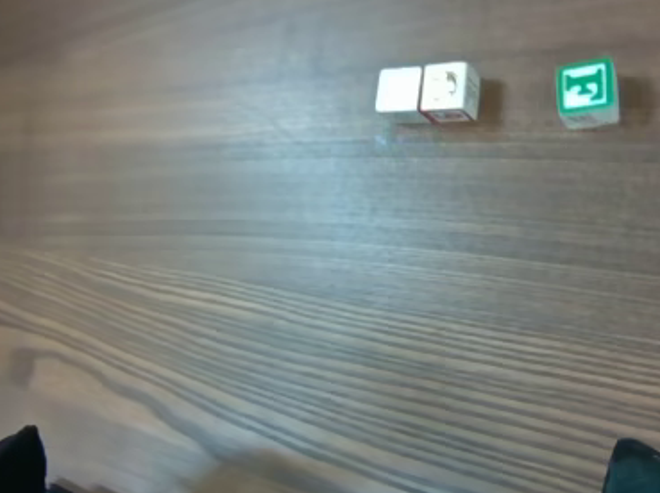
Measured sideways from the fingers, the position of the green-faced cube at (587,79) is 14.7 centimetres right.
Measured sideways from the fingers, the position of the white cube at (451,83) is 7.8 centimetres right.
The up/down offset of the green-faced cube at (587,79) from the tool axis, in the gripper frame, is 2.5 centimetres up.
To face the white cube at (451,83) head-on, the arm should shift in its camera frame up.
